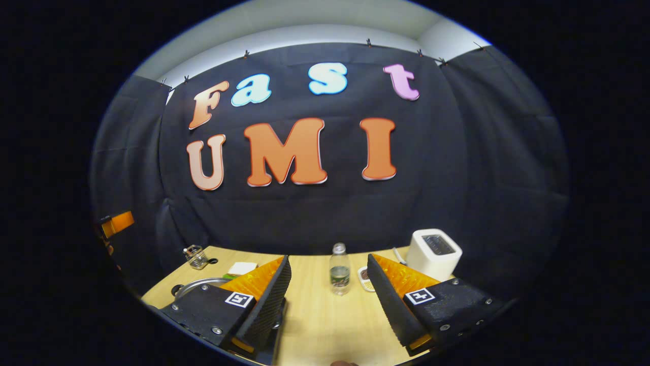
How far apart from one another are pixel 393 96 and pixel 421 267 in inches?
32.78

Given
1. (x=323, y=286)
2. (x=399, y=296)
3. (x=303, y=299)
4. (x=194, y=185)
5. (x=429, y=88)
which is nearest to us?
(x=399, y=296)

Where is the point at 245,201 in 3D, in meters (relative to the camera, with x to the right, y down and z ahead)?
(-0.392, 0.080, 0.726)

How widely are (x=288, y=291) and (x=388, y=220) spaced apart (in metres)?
0.574

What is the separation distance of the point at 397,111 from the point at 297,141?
506 millimetres

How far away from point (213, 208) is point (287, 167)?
1.706ft

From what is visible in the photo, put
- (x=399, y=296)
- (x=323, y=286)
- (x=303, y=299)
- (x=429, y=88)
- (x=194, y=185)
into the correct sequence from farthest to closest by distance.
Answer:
(x=194, y=185) > (x=429, y=88) > (x=323, y=286) > (x=303, y=299) > (x=399, y=296)

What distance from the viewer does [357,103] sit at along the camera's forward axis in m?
0.640

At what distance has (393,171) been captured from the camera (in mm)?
706

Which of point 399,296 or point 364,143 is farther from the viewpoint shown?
point 364,143

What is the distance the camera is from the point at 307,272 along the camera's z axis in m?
0.549

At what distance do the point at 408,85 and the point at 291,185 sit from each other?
853 mm

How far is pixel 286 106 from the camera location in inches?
25.55

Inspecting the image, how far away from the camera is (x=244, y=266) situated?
522 millimetres

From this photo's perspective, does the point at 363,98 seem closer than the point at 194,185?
Yes

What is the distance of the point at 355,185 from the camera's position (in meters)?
0.709

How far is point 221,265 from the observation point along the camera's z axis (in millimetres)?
545

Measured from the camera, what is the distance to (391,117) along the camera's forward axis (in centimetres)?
65.8

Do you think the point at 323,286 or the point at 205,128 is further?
the point at 205,128

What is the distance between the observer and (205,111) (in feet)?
2.134

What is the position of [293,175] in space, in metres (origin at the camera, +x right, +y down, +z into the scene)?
(-0.140, -0.060, 0.696)

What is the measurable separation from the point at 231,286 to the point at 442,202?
92.9cm

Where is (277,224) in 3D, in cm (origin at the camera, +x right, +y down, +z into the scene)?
(-23.3, 20.4, 74.2)
